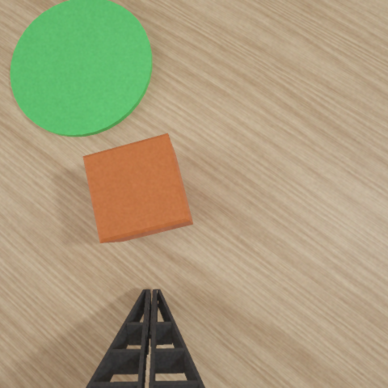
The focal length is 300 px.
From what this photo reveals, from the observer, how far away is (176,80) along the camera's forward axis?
184mm

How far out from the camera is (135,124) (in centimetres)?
18.2

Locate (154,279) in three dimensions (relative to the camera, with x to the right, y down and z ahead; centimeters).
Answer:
(-2.2, 4.8, 16.9)

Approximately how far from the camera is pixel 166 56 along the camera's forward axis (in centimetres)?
18.7

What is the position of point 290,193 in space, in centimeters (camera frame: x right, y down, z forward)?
(5.3, 0.0, 17.2)

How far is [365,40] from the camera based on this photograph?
0.600ft

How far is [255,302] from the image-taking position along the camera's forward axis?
16.5cm

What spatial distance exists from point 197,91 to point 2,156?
0.422ft

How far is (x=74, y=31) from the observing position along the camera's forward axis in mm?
187

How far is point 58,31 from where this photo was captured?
7.40 inches

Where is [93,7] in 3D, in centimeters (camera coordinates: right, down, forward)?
(-6.5, -12.0, 18.9)

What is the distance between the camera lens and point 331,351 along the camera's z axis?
6.32 inches

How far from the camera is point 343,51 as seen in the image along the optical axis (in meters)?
0.183

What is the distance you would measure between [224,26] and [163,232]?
0.132 m

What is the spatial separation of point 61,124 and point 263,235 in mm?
136
